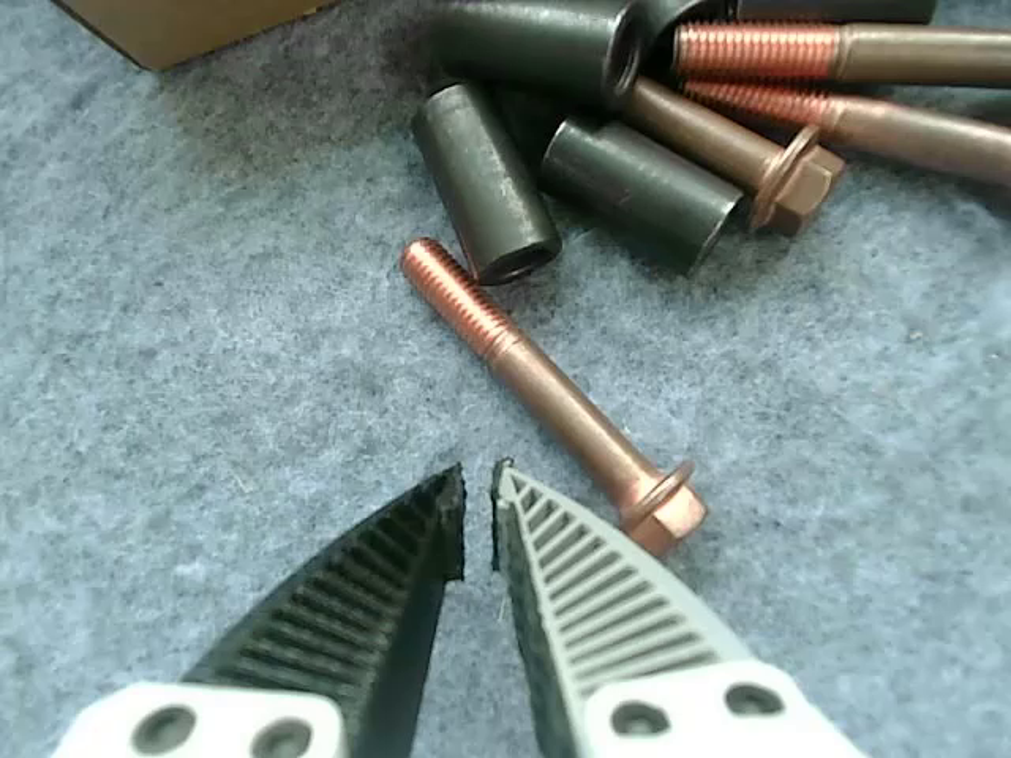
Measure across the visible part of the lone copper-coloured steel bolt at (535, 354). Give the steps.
Real size ≈ 7.2 cm
Endpoints: (439, 243), (689, 532)
Size in the image = √((689 - 439)² + (532 - 243)²) = 382 px
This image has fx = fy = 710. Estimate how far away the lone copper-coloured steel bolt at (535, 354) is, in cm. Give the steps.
Distance = focal length · real size / size in the image = 710 · 7.2 / 382 = 13.4 cm
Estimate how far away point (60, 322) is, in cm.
15.8
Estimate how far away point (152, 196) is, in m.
0.16
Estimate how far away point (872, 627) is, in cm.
12.5
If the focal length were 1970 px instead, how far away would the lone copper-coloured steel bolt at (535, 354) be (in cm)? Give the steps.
Distance = focal length · real size / size in the image = 1970 · 7.2 / 382 = 37.1 cm
